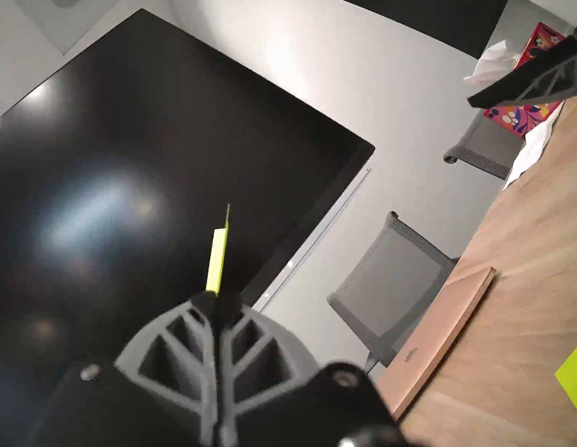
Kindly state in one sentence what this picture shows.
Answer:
The picture shows a gripper holding a thin yellow-green piece of paper in a room with a large dark screen, grey chairs and a wooden table.
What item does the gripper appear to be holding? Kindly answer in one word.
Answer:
Paper
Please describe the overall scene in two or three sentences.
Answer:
The view is tilted and shows a large dark screen against a pale wall, with grey-backed chairs beside a wooden table. A closed copper-coloured laptop lies on the table, and a red patterned box with white tissue is near the upper right corner. In the foreground, a grey and black gripper holds a thin yellow-green item.
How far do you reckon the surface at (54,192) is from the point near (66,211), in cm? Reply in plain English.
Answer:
Around 2.7 cm.
